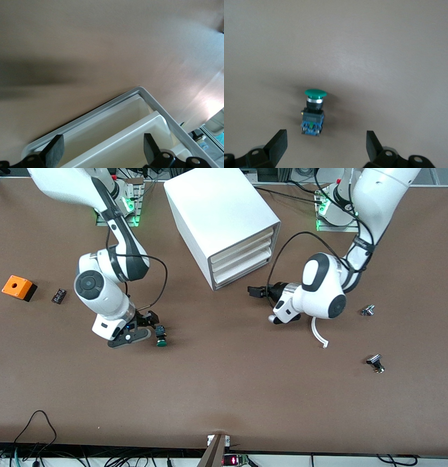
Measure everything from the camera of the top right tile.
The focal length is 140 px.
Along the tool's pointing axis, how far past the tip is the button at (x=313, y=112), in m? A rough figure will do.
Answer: About 0.07 m
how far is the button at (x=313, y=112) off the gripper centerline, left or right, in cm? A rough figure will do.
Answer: 3 cm left
